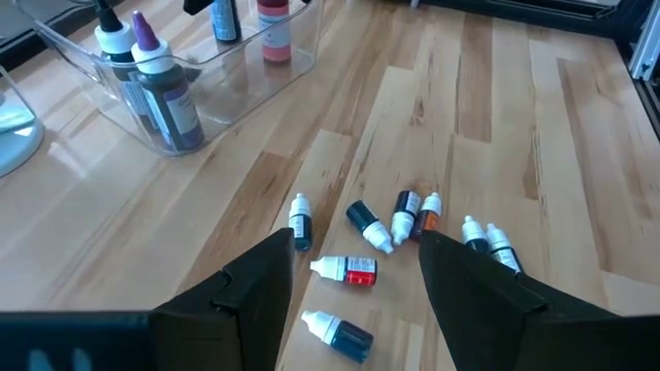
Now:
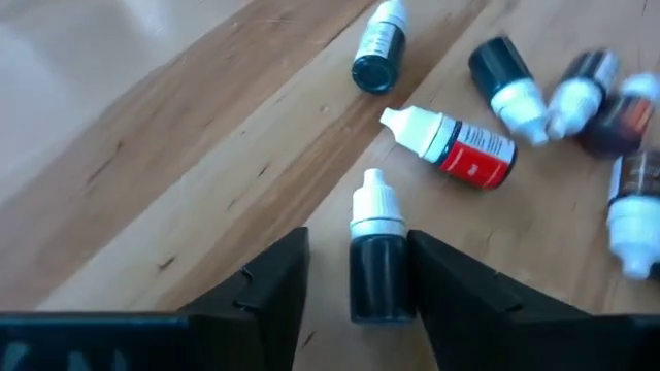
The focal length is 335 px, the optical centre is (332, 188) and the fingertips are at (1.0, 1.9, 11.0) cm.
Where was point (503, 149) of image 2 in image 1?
[370, 266]
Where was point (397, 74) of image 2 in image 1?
[311, 239]
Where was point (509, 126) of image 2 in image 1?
[374, 246]
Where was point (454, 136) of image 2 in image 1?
[346, 267]
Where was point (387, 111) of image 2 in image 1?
[312, 263]
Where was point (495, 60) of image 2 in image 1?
[358, 214]
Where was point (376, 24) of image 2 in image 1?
[293, 217]
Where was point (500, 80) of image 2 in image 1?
[363, 225]
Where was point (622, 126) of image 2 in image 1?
[424, 230]
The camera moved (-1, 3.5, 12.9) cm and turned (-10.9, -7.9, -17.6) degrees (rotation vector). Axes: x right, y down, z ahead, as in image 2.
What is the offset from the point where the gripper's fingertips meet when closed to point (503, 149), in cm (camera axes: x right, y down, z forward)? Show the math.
Same point in image 1: (370, 266)
Lens distortion: small
Without the rotation = (370, 266) rotated by (10.9, 7.9, 17.6) degrees = (400, 217)
Disparity in x = 400 - 503 = -103 px
Pixels from centre = 400 - 332 = 68 px
Depth = (focal length · move right - pixels from centre · move ahead) / disparity = (335 · (-1) - 68 · 12.9) / (-103) = (-335 - 877.2) / (-103) = -1212.2 / (-103) = 11.8 cm
Right of the camera = (x - centre x) · depth / focal length = (503 - 332) · 11.8 / 335 = 6.0 cm
Down from the camera = (y - centre y) · depth / focal length = (149 - 188) · 11.8 / 335 = -1.4 cm
From the fingertips = (right, down, depth) - fingertips = (6.0, -1.4, 11.8) - (1.0, 1.9, 11.0) = (5.0, -3.3, 0.8) cm
Is that point where the fingertips would close? no
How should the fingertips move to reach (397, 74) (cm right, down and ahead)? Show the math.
Same point in image 1: (311, 239)
Lens distortion: small
Without the rotation = (311, 239) rotated by (10.9, 7.9, 17.6) degrees = (352, 174)
Disparity in y = 174 - 74 = 100 px
Pixels from centre = 174 - 188 = -14 px
Depth = (focal length · move down - pixels from centre · move ahead) / disparity = (335 · 3.5 - (-14) · 12.9) / 100 = (1172.5 - (-180.6)) / 100 = 1353.1 / 100 = 13.5 cm
Right of the camera = (x - centre x) · depth / focal length = (397 - 332) · 13.5 / 335 = 2.6 cm
Down from the camera = (y - centre y) · depth / focal length = (74 - 188) · 13.5 / 335 = -4.6 cm
From the fingertips = (right, down, depth) - fingertips = (2.6, -4.6, 13.5) - (1.0, 1.9, 11.0) = (1.6, -6.5, 2.5) cm
Is that point where the fingertips would close? no
